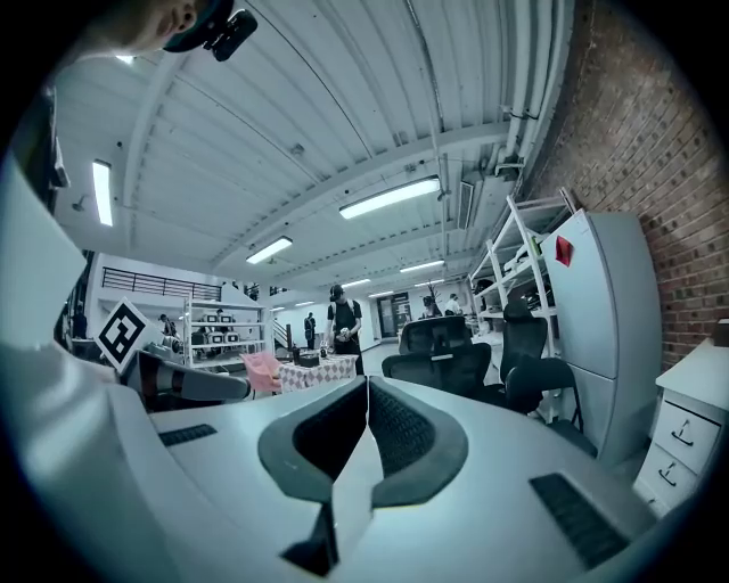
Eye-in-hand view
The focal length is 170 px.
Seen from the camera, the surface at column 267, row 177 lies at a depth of 1.62 meters.
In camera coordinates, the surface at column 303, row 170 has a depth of 1.66 meters.
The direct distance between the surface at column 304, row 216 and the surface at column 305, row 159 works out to 1.04 meters.
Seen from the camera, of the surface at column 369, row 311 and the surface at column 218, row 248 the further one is the surface at column 369, row 311.
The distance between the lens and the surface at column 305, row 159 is 1.53 meters.
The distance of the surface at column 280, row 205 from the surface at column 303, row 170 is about 0.72 meters.
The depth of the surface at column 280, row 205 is 2.14 meters.
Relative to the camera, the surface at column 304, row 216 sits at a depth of 2.49 meters.
